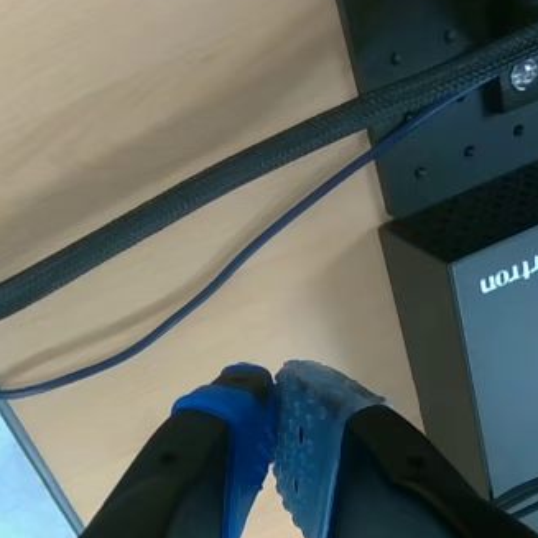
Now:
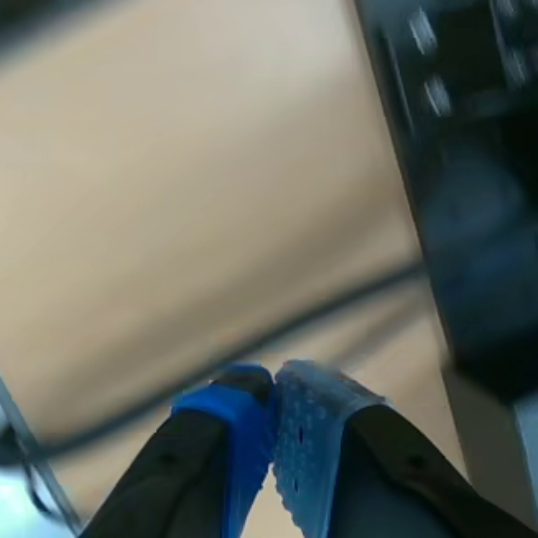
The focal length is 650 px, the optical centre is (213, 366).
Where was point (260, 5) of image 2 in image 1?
out of view
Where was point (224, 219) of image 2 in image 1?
[146, 57]
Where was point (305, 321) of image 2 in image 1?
[234, 170]
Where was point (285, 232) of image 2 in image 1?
[214, 75]
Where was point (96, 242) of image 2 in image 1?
[4, 80]
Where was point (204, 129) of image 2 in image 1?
out of view
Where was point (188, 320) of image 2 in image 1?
[110, 172]
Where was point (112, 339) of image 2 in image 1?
[28, 193]
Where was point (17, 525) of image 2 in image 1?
out of view
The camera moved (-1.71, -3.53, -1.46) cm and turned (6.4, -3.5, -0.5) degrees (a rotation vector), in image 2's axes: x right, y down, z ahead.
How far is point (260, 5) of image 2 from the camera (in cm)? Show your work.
Match in image 1: out of view, so can't triangulate
Depth ≈ 30.8 cm
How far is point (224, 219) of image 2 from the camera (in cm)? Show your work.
Match in image 1: (146, 57)
Lens distortion: small
Without the rotation = (146, 57) rotated by (-6.4, 3.5, 0.5) degrees = (190, 143)
Disparity in y = 143 − 219 = -76 px
Pixels from centre = 143 − 366 = -223 px
Depth = (focal length × move down − pixels from centre × move ahead) ÷ disparity = (650 × (-3.53) − (-223) × (-1.46)) ÷ (-76) = (-2294.5 − 325.58) ÷ (-76) = -2620.08 ÷ (-76) = 34.5 cm
